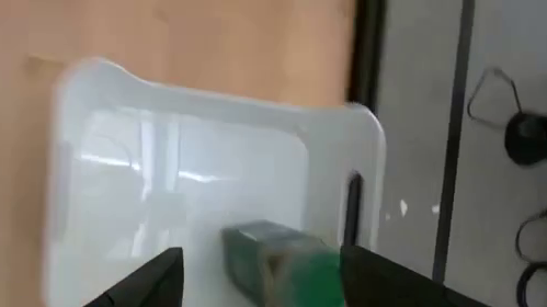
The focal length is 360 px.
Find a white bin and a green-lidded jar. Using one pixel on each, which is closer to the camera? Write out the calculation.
White bin: at (183, 162), depth ≈ 27.1 cm
Green-lidded jar: at (283, 266), depth ≈ 19.4 cm
Comparison: 19.4 < 27.1
Closer: green-lidded jar
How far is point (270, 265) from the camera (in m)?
0.205
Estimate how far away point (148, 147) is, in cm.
26.2
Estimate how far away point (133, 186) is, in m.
0.261
